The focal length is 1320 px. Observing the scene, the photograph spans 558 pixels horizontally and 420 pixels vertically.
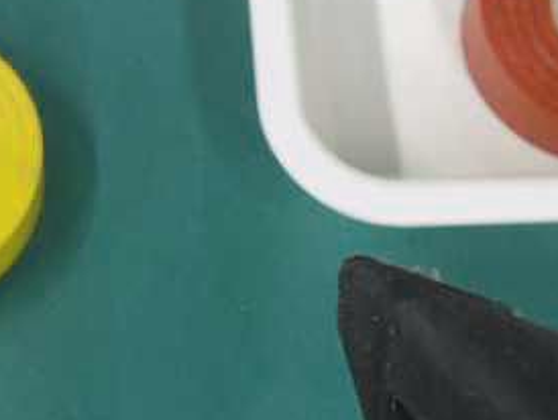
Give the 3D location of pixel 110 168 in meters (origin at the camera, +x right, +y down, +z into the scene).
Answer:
(-0.043, -0.011, 0.336)

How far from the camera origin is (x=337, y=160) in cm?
30.0

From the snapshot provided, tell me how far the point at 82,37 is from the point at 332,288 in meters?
0.094

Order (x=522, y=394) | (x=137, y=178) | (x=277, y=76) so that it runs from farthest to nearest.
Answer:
(x=137, y=178) > (x=277, y=76) > (x=522, y=394)

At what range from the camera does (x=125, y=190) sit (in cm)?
33.4

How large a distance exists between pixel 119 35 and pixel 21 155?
52mm

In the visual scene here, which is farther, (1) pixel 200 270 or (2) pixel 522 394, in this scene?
(1) pixel 200 270

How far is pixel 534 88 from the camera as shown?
0.336m

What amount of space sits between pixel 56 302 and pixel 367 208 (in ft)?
0.265

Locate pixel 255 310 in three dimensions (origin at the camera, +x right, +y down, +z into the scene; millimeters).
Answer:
(-6, 25, 327)

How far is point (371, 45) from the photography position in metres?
0.355

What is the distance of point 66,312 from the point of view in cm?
32.0

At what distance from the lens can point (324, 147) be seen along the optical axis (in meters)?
0.302

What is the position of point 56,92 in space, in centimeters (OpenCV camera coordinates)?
(-5.8, -3.1, 34.2)

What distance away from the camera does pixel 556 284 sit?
0.341 m

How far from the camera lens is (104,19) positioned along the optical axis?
0.352m

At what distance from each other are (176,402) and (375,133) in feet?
0.286

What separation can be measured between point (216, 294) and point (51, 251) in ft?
0.139

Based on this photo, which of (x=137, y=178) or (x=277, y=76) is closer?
(x=277, y=76)

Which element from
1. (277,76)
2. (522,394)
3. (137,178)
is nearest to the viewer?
(522,394)

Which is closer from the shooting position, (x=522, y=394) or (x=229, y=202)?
(x=522, y=394)

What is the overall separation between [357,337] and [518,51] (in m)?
0.207

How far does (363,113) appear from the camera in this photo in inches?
13.67
